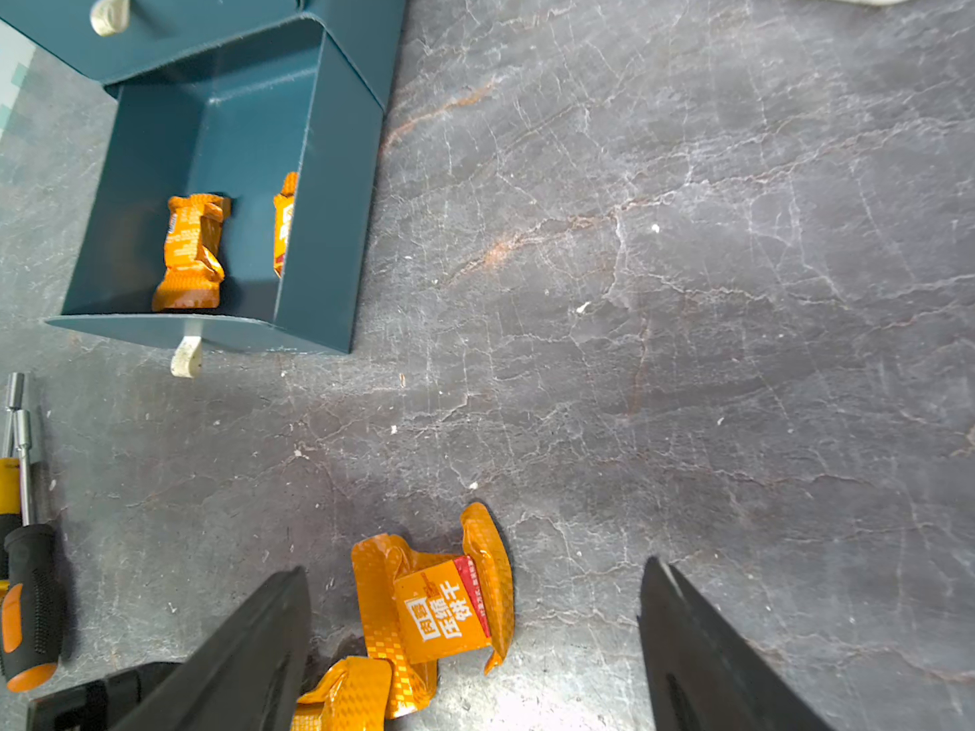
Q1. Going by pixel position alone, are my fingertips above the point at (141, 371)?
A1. no

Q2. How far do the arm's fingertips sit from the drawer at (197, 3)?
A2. about 29.5 cm

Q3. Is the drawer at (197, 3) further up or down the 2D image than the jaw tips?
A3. up

